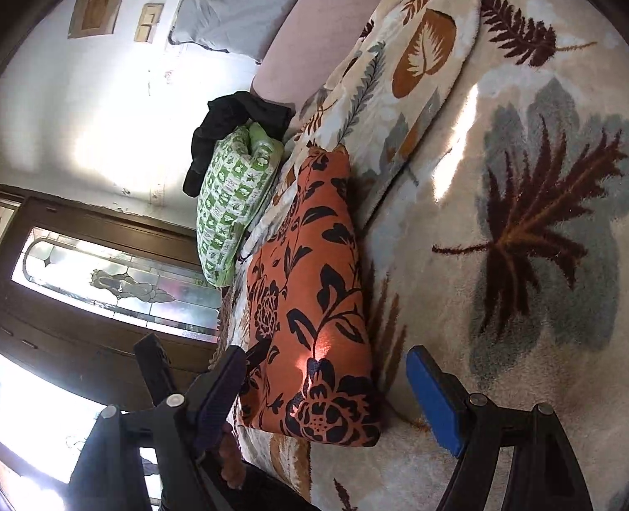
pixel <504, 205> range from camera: 110 mm
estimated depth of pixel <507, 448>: 63 mm
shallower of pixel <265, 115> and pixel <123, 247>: pixel <265, 115>
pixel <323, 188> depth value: 228 mm
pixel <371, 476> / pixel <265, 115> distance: 719 mm
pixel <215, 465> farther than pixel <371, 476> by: 63 mm
